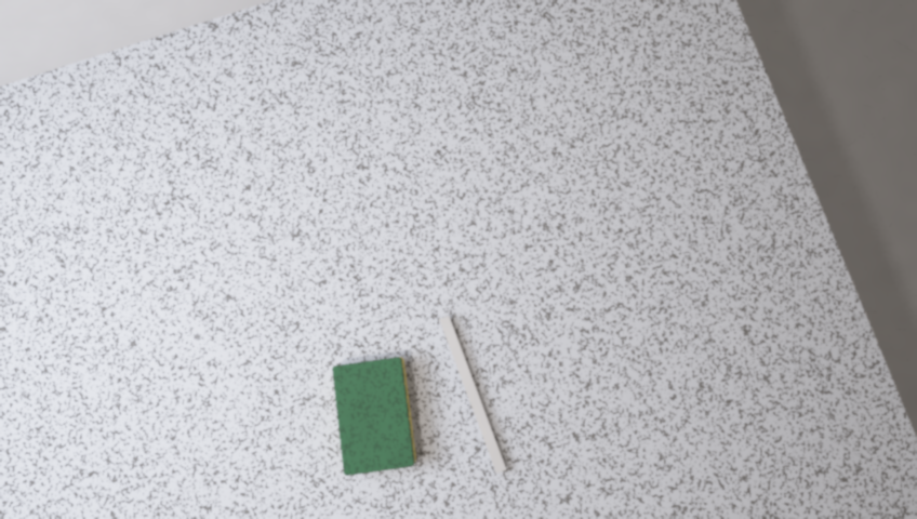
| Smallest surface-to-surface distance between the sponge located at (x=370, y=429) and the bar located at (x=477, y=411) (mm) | 40 |
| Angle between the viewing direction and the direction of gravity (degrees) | 8 |
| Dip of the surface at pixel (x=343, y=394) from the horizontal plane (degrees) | 0 |
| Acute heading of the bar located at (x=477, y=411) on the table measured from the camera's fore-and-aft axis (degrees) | 19 |
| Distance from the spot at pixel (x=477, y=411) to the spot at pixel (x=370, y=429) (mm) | 91 |
